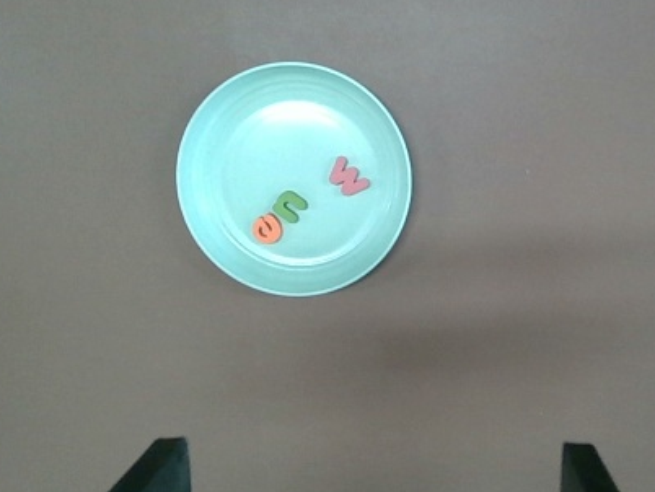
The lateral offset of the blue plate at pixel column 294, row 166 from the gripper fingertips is 0.10 m to the left.
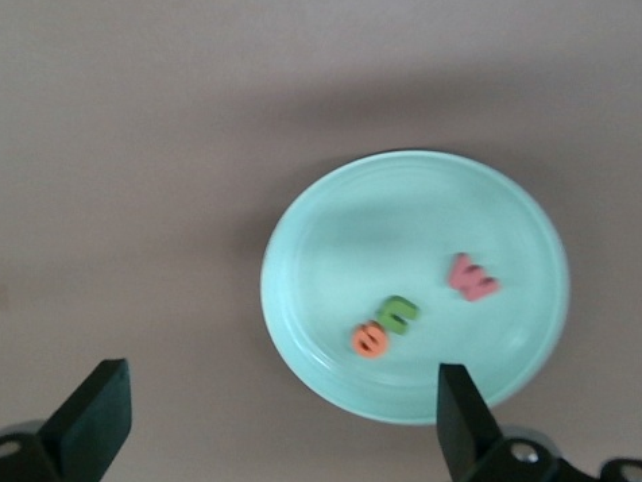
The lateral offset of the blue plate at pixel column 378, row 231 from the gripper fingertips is 0.05 m to the right.
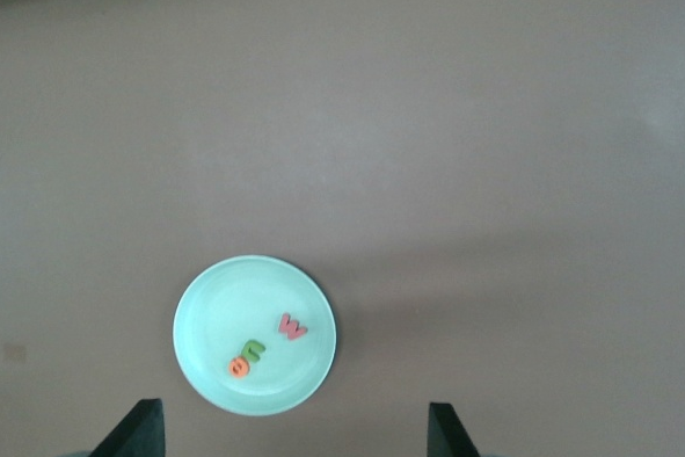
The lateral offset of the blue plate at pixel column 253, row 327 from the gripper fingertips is 0.08 m to the left.
